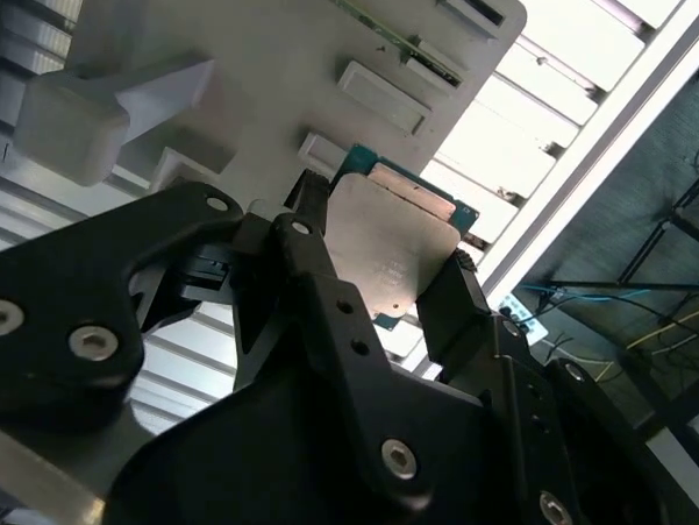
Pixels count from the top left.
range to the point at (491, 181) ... 30.7 cm.
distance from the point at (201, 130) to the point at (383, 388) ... 25.3 cm.
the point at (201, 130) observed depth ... 28.5 cm.
